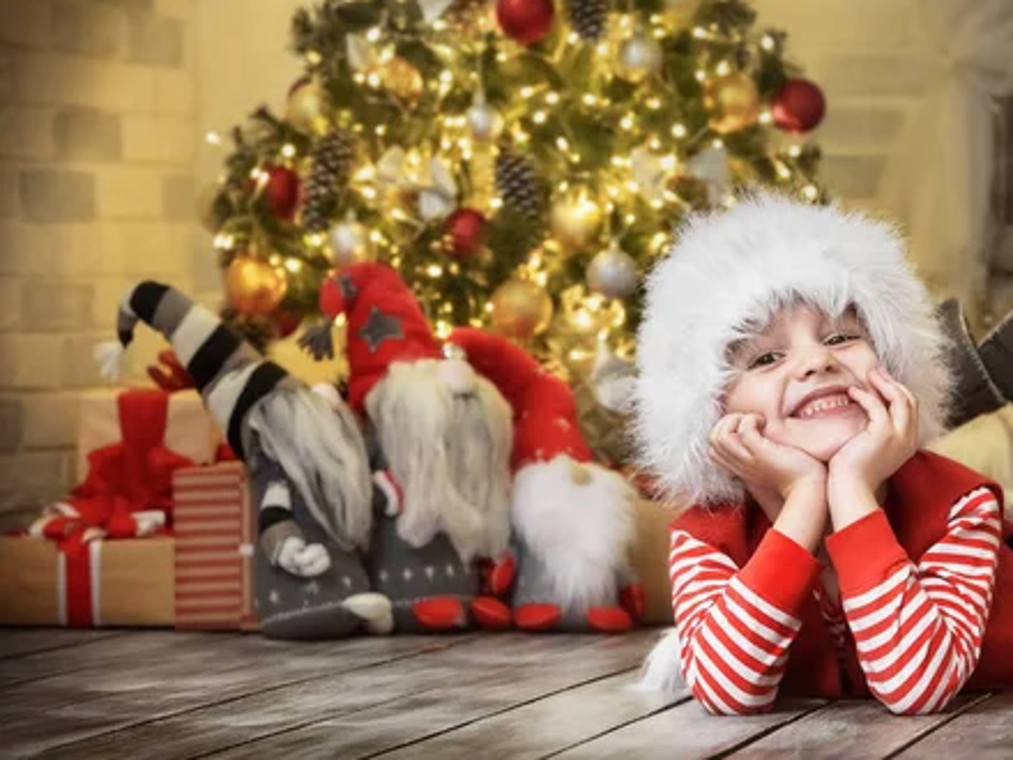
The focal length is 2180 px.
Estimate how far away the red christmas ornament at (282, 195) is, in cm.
407.0
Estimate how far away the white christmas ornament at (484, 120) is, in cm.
383.5
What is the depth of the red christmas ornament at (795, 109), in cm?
415.6
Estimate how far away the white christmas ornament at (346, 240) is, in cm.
385.0
